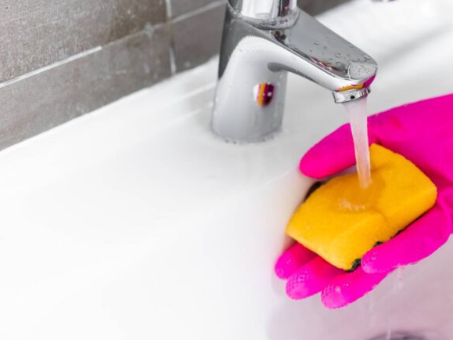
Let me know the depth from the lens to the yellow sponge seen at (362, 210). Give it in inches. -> approximately 36.2 in
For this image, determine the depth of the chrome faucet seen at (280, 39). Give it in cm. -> approximately 91.3 cm
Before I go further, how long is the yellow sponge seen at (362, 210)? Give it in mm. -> approximately 93 mm
